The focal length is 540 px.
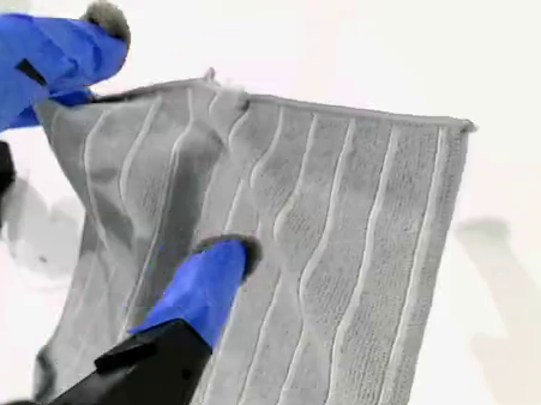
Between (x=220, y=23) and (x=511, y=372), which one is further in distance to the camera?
(x=220, y=23)

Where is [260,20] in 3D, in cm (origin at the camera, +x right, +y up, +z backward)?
(-0.5, 9.2, -27.4)

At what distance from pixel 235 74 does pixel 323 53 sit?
0.056 metres

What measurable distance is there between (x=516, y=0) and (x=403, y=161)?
6.8 centimetres

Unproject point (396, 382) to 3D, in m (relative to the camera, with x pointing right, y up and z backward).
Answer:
(0.045, -0.065, -0.196)

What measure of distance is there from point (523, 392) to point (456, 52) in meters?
0.121

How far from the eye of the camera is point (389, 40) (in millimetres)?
222

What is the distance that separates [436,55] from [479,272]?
84 mm

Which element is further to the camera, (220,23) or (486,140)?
(220,23)

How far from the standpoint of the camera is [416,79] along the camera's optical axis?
0.694 feet

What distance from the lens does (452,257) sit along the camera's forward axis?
0.633ft

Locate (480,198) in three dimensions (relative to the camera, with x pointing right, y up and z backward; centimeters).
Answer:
(7.4, 0.1, -19.0)

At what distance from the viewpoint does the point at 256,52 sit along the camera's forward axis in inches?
10.75

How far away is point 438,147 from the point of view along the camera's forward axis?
20.0 cm

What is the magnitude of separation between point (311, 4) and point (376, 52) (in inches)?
1.89

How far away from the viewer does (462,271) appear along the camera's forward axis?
19.1 centimetres

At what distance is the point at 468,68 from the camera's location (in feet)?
0.653

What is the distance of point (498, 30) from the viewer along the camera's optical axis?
19.3 centimetres

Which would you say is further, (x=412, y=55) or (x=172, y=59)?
(x=172, y=59)

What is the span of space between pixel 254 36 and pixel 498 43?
0.125 meters

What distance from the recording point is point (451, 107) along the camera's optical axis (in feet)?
0.662
